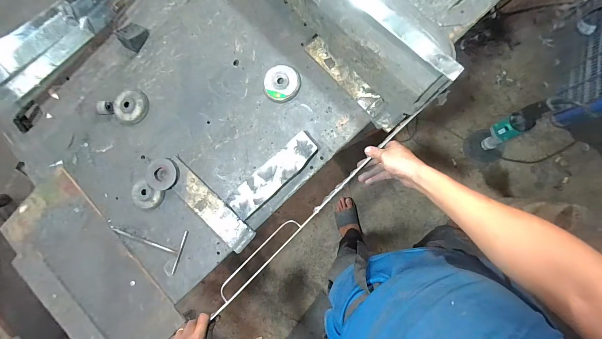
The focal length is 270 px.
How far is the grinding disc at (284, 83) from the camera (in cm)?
62.4
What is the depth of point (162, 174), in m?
0.618
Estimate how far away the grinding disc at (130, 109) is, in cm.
65.9
